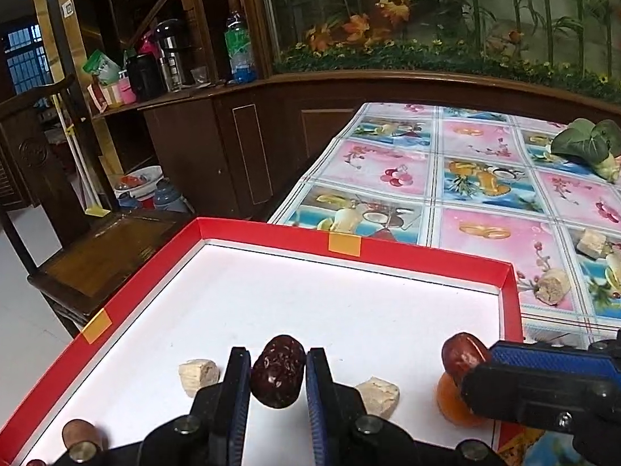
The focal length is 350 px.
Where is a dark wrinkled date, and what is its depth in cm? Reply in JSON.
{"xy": [276, 378], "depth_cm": 11.2}
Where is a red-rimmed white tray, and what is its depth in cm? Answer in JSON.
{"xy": [380, 304], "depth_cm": 23.2}
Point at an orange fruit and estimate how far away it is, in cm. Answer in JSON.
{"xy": [450, 402], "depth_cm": 14.6}
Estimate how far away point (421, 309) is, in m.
0.222
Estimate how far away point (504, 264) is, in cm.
20.2
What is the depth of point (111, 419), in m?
0.185
